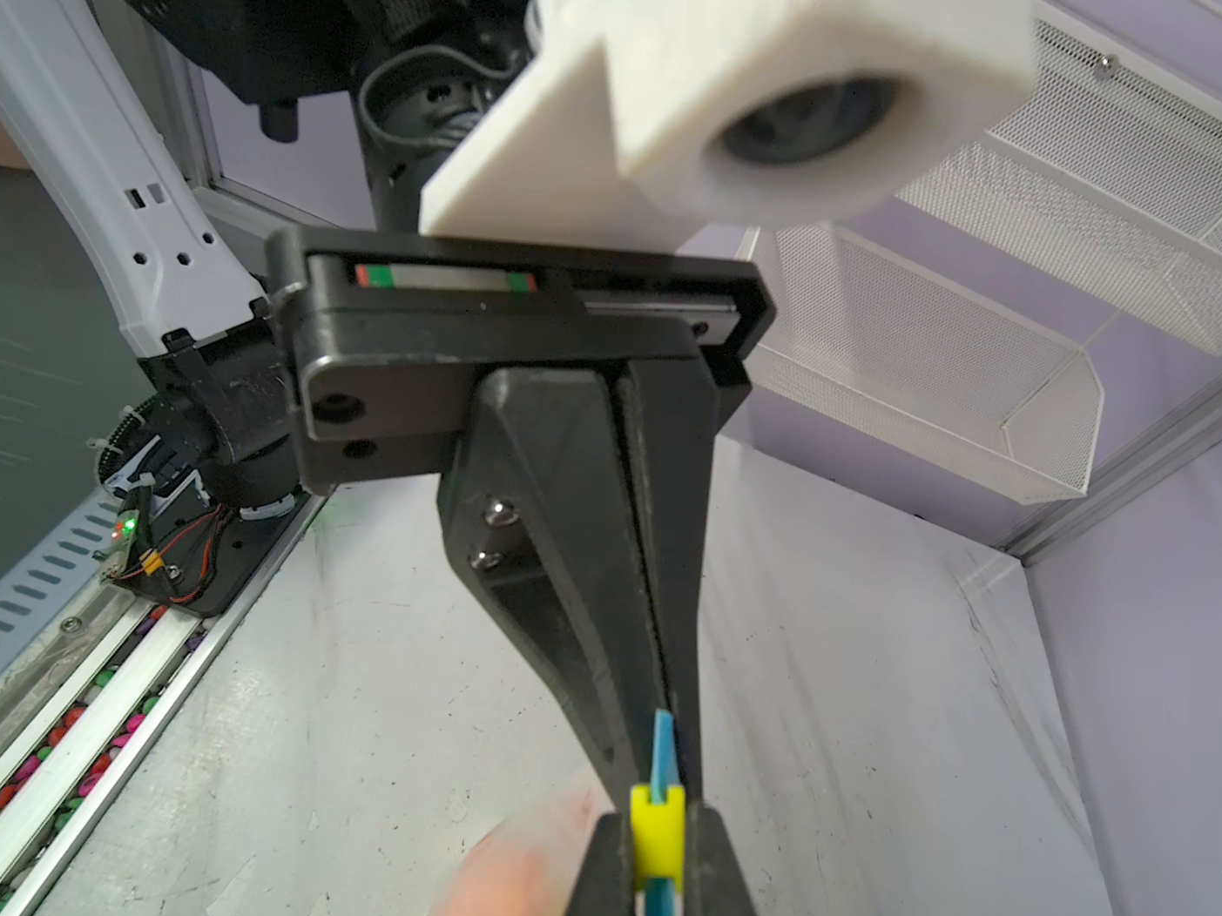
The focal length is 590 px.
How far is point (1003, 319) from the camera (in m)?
0.53
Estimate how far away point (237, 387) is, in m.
0.34
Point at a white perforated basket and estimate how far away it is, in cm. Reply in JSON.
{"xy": [1169, 252], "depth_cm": 34.5}
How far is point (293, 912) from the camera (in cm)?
32.2
